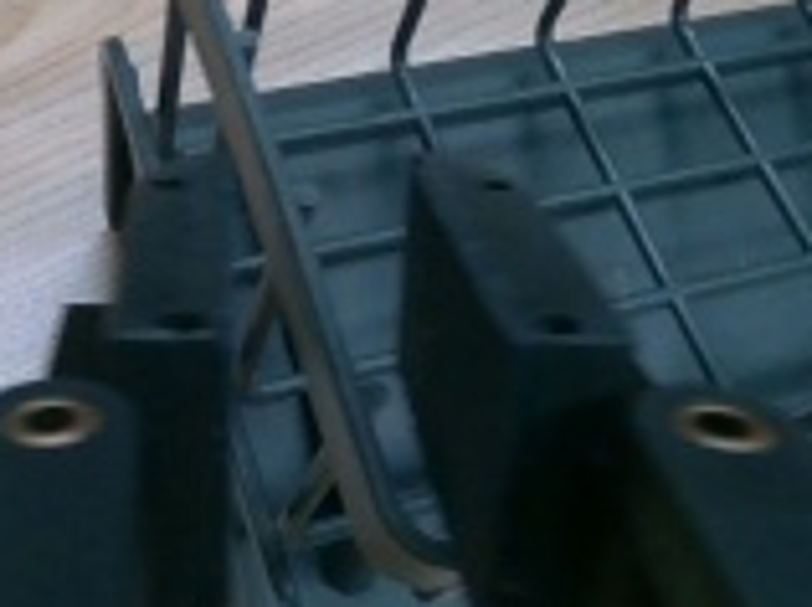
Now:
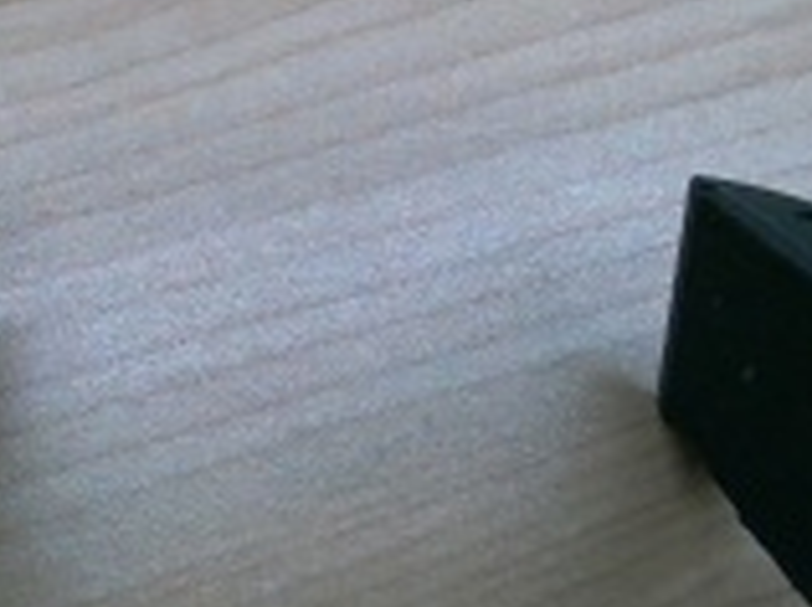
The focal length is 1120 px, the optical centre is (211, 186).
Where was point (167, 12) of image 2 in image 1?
out of view
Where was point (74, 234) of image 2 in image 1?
out of view
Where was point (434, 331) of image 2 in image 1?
out of view
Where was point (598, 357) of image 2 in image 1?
out of view
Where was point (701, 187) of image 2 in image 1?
on the gripper
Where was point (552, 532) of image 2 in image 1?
out of view
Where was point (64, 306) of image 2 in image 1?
out of view
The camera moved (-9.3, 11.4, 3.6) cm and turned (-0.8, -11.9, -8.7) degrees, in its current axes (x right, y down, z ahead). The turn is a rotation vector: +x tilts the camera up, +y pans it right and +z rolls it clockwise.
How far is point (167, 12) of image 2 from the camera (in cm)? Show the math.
Same point in image 1: out of view, so can't triangulate
Depth ≈ 13.3 cm
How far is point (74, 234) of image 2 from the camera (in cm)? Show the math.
Same point in image 1: out of view, so can't triangulate
Depth ≈ 11.9 cm
